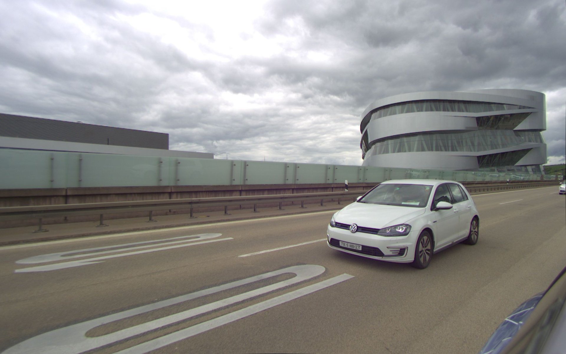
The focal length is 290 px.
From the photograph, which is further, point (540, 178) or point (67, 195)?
point (540, 178)

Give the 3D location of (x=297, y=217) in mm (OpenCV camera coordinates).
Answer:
(649, 1498, 10379)

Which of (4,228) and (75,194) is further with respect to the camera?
(75,194)

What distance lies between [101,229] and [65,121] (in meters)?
65.1

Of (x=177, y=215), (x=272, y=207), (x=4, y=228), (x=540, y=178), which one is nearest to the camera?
(x=4, y=228)

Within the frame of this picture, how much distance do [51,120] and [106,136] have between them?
9.92m

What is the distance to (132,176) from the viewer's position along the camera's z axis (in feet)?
31.6

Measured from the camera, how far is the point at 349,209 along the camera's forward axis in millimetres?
5729

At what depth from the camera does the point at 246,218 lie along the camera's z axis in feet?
33.2

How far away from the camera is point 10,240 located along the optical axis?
636cm

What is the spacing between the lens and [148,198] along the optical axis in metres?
9.97

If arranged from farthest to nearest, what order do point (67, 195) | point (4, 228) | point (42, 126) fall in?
point (42, 126) → point (67, 195) → point (4, 228)

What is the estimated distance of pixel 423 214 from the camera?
4961 millimetres

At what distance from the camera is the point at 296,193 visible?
12.6 metres

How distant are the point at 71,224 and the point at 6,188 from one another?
5.79 feet

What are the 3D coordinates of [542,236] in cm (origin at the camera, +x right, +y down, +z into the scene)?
(655, 150, 727)

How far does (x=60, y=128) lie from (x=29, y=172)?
206 feet

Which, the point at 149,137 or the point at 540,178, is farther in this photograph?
the point at 149,137

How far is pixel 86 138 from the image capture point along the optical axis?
61.5 metres

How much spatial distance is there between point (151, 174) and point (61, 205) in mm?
2966

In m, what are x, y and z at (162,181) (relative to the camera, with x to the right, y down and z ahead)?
(-4.09, 0.27, 10.27)

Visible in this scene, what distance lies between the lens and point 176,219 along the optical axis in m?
9.37

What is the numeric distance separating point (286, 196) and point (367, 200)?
250 inches
